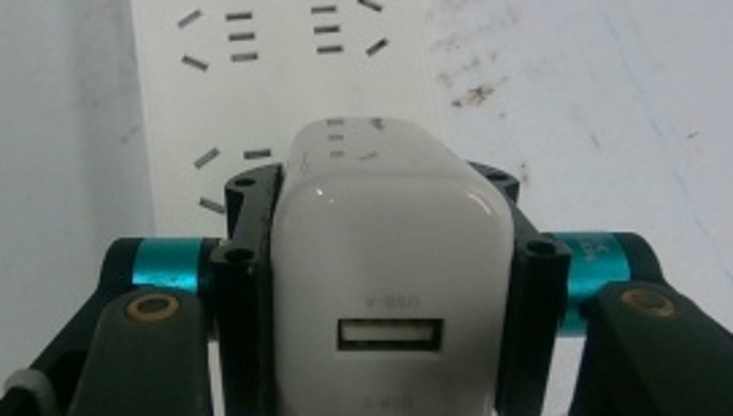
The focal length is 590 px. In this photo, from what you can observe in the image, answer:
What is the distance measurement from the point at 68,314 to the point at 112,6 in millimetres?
104

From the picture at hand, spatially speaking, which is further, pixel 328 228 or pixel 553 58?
pixel 553 58

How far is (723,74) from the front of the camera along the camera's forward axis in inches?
9.33

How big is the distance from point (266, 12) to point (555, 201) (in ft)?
0.384

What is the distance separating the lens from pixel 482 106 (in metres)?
0.215

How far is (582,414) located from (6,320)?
166 millimetres

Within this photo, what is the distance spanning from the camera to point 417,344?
8.7 centimetres

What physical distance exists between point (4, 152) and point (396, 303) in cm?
15.6

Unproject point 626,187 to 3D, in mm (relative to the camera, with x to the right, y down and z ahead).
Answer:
(93, -7, 219)

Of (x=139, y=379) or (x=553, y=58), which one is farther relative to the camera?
(x=553, y=58)

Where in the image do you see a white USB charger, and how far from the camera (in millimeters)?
[388,328], 86 millimeters

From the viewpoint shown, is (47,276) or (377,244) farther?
(47,276)

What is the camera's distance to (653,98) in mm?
229

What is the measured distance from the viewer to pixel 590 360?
0.080 meters

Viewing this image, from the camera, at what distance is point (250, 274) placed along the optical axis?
83mm

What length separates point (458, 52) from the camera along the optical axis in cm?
21.7

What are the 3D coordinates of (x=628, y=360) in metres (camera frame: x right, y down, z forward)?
(0.030, 0.017, 0.068)

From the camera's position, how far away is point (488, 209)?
0.272 feet
